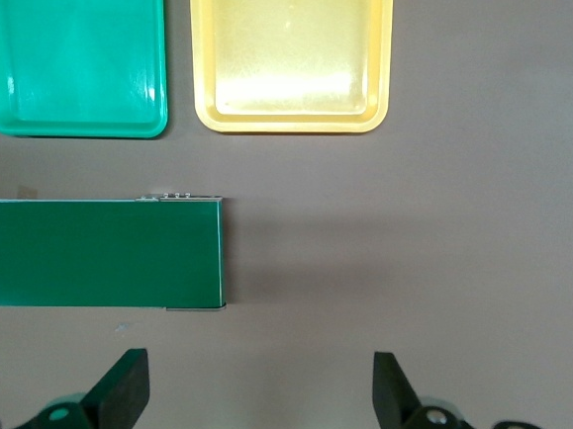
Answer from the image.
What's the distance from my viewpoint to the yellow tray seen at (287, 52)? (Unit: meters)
0.539 metres
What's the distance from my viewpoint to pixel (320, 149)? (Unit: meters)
0.562 metres
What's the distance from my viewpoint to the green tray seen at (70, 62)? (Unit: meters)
0.543 metres
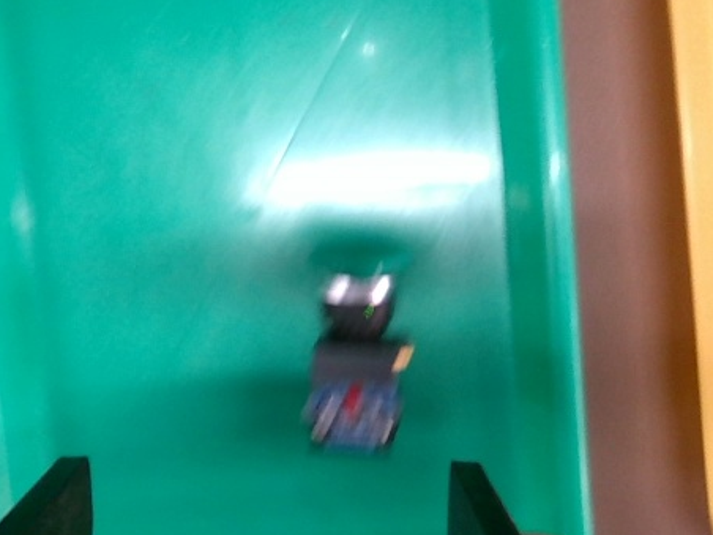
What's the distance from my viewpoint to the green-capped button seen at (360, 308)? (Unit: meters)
0.234 metres
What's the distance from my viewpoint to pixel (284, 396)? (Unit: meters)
0.266 metres
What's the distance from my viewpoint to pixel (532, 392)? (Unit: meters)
0.253 metres
